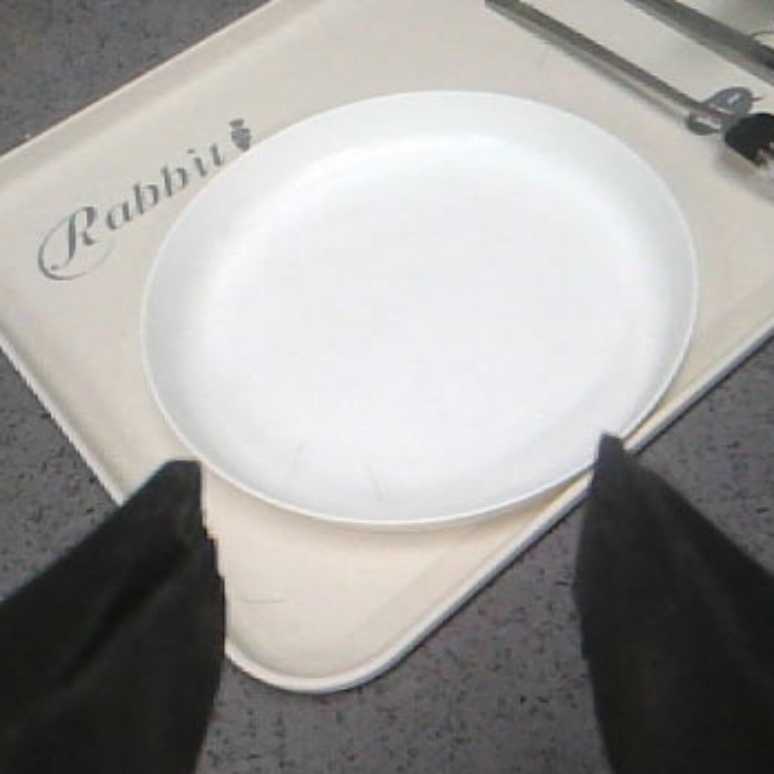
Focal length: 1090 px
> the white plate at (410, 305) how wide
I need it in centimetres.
18.1 centimetres.
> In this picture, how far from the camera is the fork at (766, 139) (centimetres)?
38.4 centimetres.
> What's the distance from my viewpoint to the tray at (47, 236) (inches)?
16.7 inches.
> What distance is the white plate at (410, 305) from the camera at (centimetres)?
37.5 centimetres.
